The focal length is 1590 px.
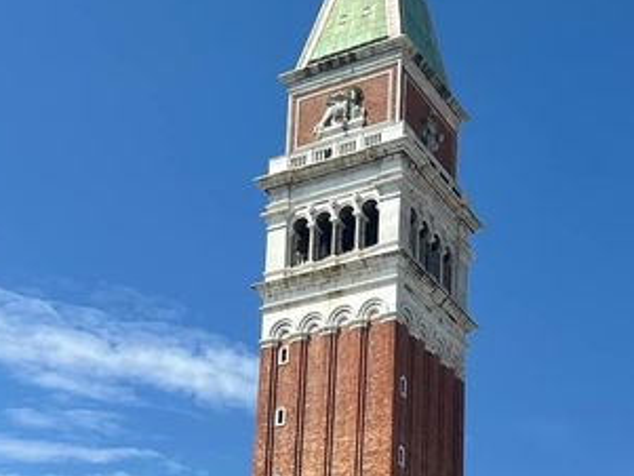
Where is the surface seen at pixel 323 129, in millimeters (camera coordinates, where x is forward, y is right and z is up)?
(76253, 319, 5144)

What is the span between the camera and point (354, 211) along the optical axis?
7269 cm

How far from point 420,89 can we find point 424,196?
5.78 m

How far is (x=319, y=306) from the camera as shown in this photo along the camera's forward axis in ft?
237

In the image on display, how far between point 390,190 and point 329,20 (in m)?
12.3

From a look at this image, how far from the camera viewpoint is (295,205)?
74.7 m

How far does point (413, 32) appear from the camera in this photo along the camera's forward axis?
257 ft

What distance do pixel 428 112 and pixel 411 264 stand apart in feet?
32.2

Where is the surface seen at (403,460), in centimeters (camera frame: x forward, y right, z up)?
(6854, 373, -961)

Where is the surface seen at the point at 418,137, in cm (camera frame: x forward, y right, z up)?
(7484, 474, 468)

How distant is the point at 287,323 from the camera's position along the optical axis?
72913 mm

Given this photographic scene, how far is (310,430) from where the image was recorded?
230ft

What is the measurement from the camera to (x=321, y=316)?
71963mm

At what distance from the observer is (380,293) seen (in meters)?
70.3

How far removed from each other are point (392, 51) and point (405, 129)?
4452 millimetres

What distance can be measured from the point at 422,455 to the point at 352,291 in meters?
7.98

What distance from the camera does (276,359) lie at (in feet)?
239

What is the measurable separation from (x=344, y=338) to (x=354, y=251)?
155 inches
